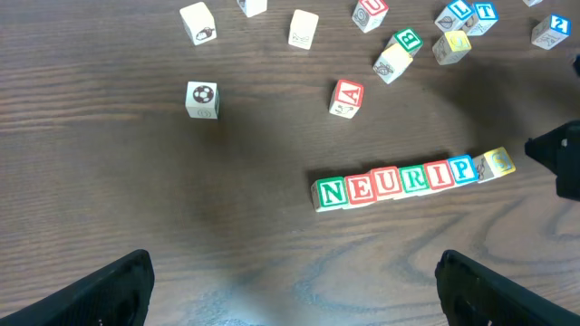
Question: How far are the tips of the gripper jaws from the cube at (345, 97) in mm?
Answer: 265 millimeters.

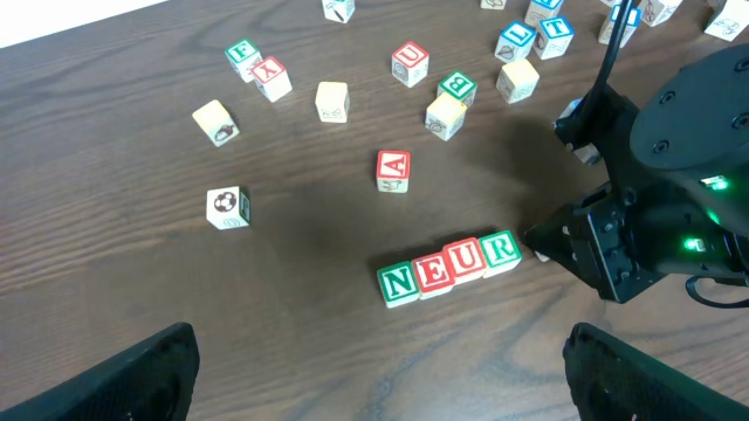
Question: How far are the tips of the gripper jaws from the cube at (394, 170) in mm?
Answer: 271 millimeters.

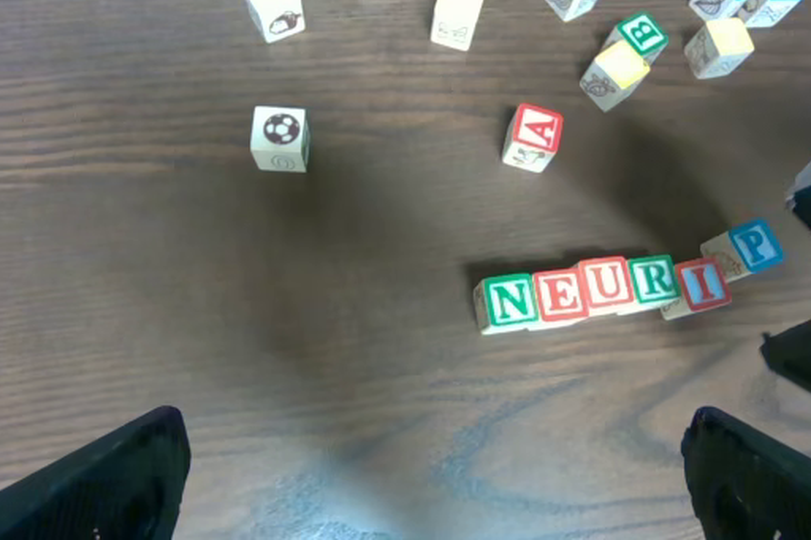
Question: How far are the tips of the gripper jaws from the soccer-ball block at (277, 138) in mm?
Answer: 253 millimeters.

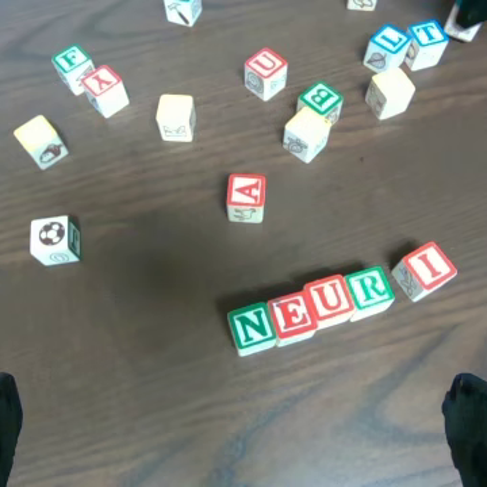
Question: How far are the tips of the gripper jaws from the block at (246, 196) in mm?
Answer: 271 millimeters.

